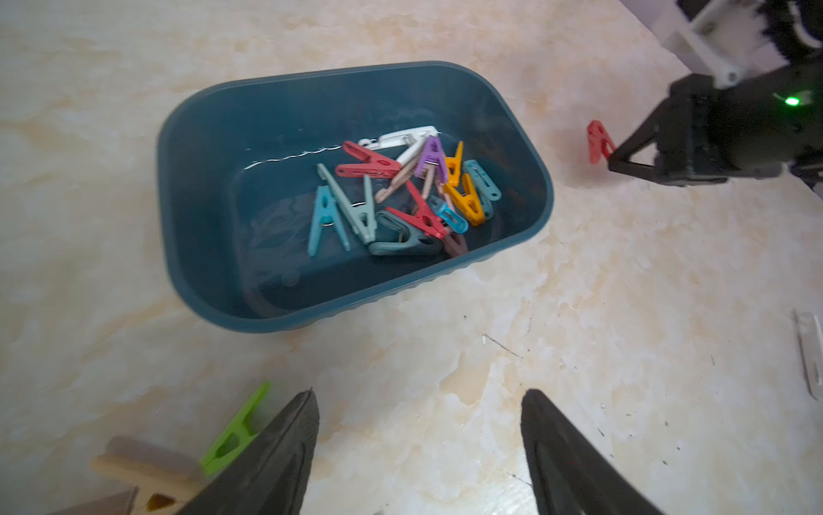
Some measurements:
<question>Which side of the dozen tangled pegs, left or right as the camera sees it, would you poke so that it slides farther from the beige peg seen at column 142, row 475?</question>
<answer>left</answer>
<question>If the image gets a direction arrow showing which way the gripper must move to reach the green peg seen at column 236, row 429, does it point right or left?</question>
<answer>left</answer>
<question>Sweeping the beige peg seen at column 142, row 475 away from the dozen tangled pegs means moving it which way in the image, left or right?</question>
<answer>left</answer>
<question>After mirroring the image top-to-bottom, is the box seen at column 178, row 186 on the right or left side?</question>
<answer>left</answer>
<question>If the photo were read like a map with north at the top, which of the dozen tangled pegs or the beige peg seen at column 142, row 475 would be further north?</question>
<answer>the dozen tangled pegs</answer>
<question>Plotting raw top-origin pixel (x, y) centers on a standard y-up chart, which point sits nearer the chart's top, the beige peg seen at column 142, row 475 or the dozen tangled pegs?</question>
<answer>the beige peg</answer>
